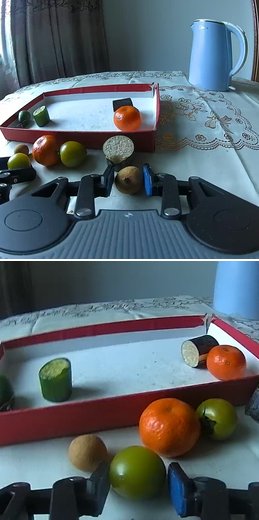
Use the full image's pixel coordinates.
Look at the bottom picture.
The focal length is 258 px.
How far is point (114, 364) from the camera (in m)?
0.313
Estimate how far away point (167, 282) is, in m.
1.126
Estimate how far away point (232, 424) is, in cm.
18.8
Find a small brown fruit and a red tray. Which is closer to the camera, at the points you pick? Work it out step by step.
Small brown fruit: pixel (88, 452), depth: about 16.7 cm
Red tray: pixel (50, 424), depth: about 19.3 cm
Depths: 16.7 < 19.3
Closer to the camera: small brown fruit
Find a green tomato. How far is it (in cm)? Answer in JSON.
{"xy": [136, 471], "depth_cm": 13.5}
